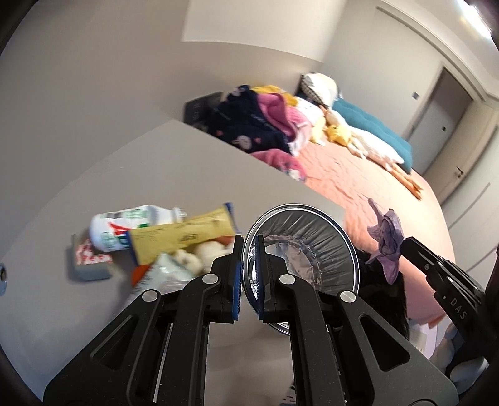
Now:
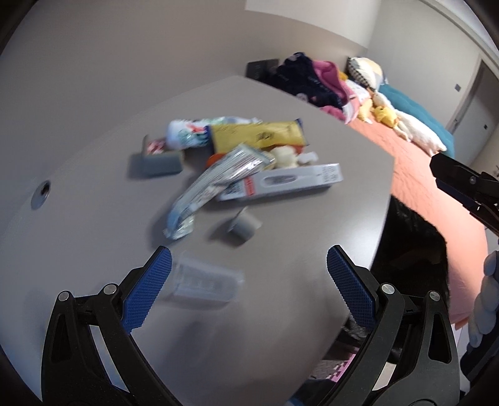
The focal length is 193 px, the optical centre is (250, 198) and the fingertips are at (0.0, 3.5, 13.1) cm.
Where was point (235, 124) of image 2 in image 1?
[155, 226]
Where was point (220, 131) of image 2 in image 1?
[140, 238]
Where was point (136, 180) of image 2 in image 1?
[75, 283]
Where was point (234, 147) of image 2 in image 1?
[156, 258]
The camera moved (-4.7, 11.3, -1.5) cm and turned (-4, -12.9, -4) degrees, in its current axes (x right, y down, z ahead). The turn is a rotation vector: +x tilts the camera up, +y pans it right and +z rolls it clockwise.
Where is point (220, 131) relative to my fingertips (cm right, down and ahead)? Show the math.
In image 1: (140, 238)
Lens distortion: too large to triangulate
Estimated depth ≈ 24.1 cm
Right of the camera ≈ -3.9 cm
Down from the camera ≈ -8.8 cm
Offset = (right, down, depth) − fingertips = (-3.9, -8.8, 24.1) − (0.0, 3.5, 13.1) = (-3.9, -12.3, 11.0) cm
Between the fingers? no
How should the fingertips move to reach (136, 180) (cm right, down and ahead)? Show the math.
In image 1: (75, 283)
Lens distortion: too large to triangulate
Estimated depth ≈ 23.4 cm
Right of the camera ≈ -15.8 cm
Down from the camera ≈ -2.5 cm
Offset = (right, down, depth) − fingertips = (-15.8, -2.5, 23.4) − (0.0, 3.5, 13.1) = (-15.8, -6.0, 10.3) cm
Between the fingers? no
